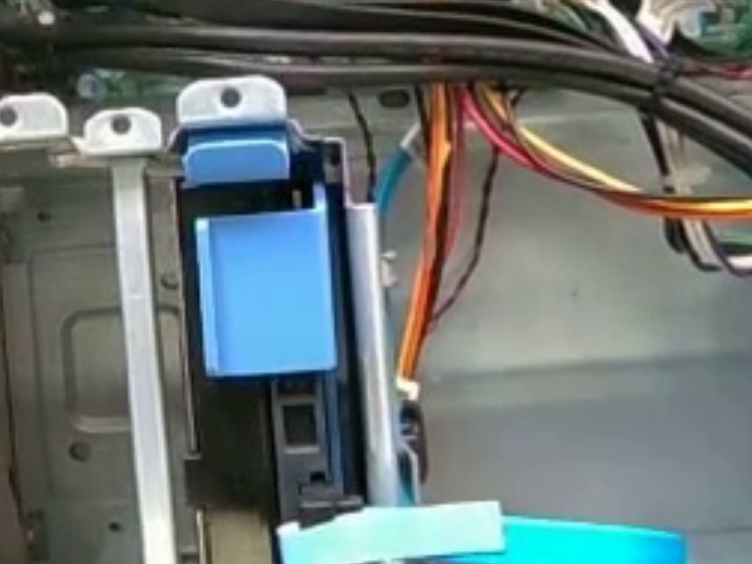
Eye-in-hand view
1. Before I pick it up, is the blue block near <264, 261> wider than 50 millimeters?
no
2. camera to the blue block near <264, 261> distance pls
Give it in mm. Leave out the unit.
192
